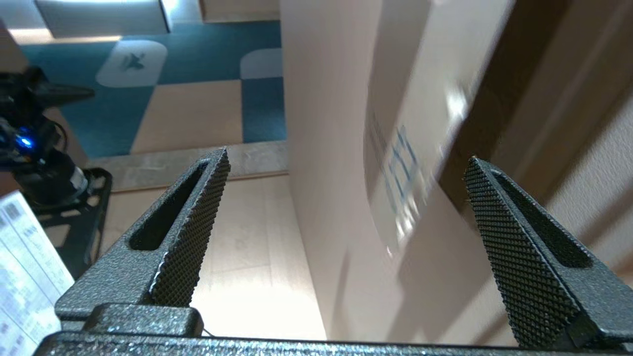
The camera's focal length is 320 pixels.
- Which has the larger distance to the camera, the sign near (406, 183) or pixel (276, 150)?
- My answer is pixel (276, 150).
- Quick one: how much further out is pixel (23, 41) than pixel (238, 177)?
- Approximately 986 millimeters.
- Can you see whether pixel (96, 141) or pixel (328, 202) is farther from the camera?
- My answer is pixel (96, 141).
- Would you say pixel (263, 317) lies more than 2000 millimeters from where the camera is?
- no
